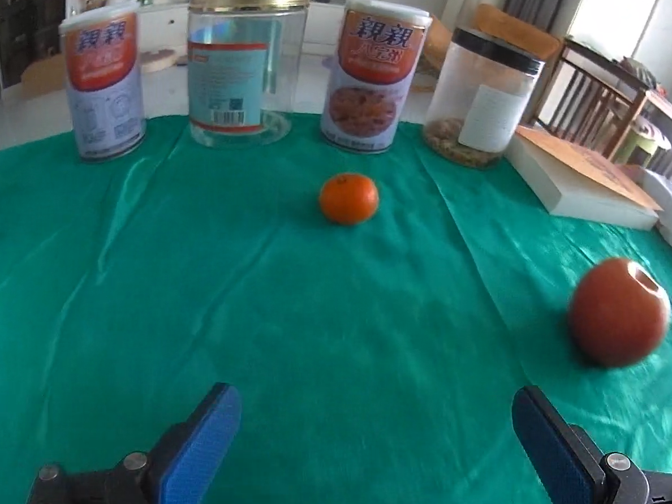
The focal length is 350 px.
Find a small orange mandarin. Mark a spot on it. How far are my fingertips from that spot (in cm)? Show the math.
Where the fingertips would meet: at (374, 381), depth ≈ 13.1 cm
Small orange mandarin: at (349, 197), depth ≈ 19.3 cm
Ahead = object depth − fingertip depth = 19.3 − 13.1 = 6.2 cm
Right of the fingertips ≈ -1.5 cm
Down from the fingertips ≈ -8.8 cm
Straight-line distance = √(ahead² + right² + down²) = √(6.2² + (-1.5)² + (-8.8)²) = 10.9 cm
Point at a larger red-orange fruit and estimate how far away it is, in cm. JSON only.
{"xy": [619, 314], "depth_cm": 15.6}
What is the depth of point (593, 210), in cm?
28.9
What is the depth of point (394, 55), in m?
0.204
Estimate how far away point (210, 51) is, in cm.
17.4
